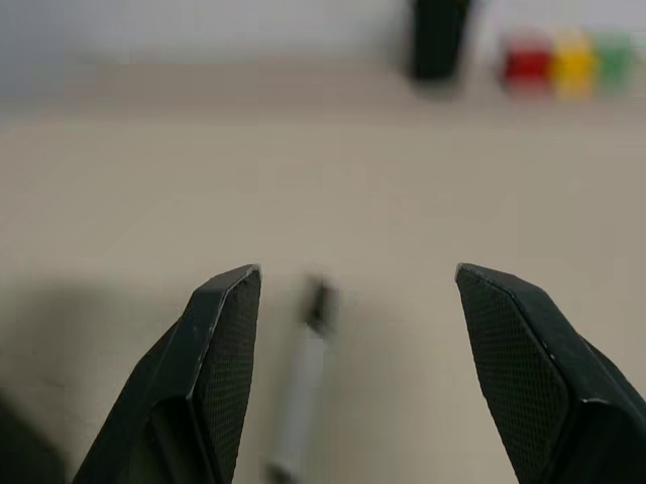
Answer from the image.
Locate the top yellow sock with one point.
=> I don't see any top yellow sock in this image.
